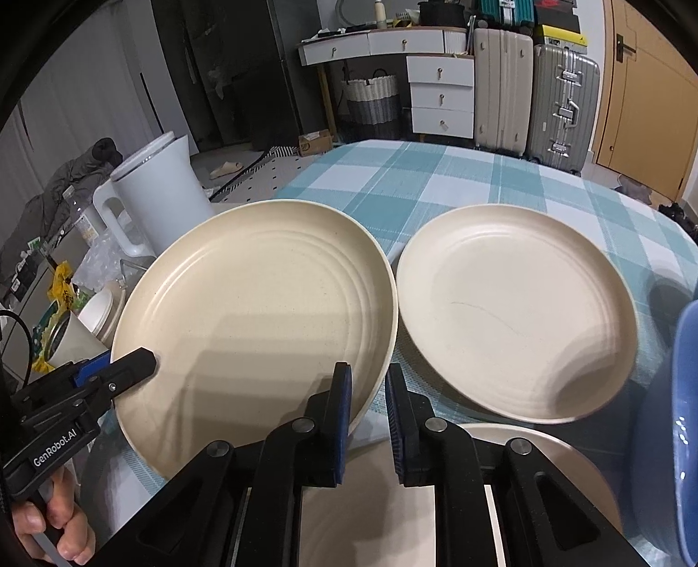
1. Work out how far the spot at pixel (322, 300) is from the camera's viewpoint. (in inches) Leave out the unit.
6.8
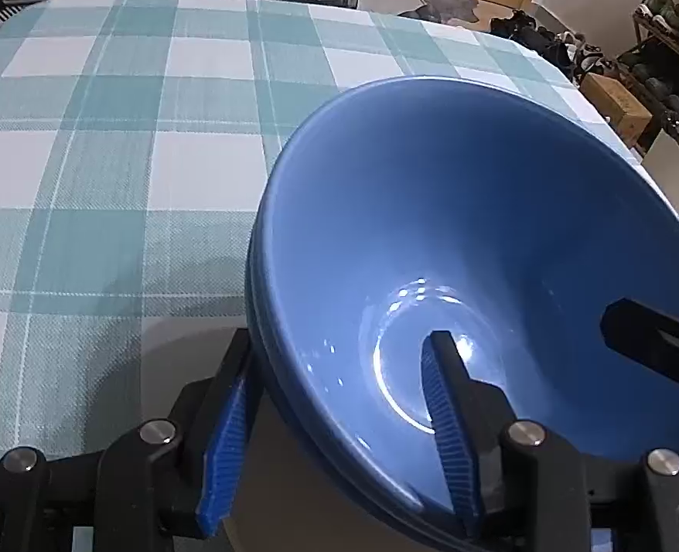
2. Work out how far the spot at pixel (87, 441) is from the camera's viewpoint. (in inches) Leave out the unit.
8.3
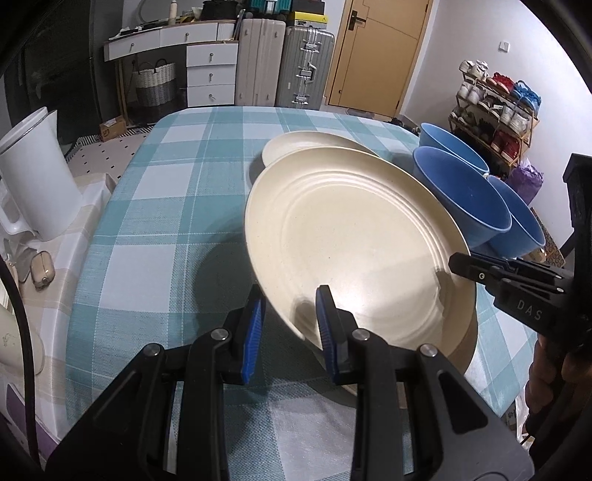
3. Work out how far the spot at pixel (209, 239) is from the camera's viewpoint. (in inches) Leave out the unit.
9.9
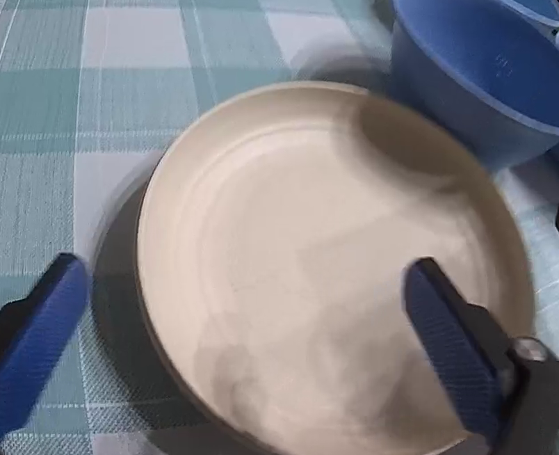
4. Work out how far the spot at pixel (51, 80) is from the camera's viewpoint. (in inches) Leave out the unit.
10.6
